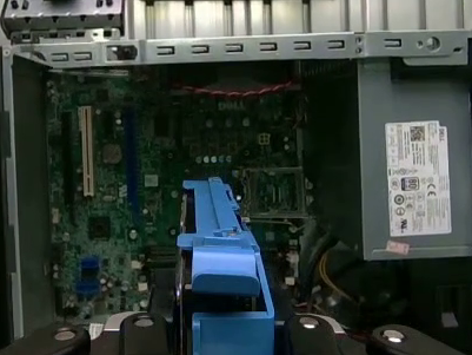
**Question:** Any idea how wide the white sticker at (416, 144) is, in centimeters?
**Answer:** 4.2cm

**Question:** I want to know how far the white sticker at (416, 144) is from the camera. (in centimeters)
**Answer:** 31.6cm

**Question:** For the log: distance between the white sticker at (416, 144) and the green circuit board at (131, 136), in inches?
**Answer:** 9.9in

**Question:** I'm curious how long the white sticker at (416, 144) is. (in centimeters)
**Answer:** 7.7cm

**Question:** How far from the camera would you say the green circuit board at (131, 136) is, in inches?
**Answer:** 17.8in

